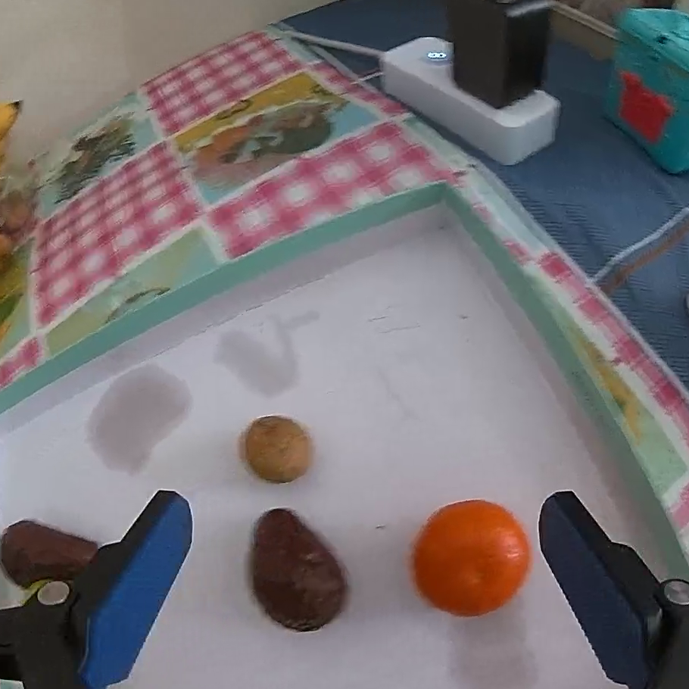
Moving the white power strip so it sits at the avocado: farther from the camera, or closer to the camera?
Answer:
Closer
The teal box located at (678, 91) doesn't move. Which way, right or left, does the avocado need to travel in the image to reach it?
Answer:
Right
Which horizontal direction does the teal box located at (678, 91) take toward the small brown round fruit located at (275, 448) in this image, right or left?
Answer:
Left
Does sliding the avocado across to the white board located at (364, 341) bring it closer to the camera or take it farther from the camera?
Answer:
Farther
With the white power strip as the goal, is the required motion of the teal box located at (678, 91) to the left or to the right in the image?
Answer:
Left
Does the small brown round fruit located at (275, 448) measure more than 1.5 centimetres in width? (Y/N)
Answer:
Y
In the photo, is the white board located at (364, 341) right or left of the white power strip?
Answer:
Left
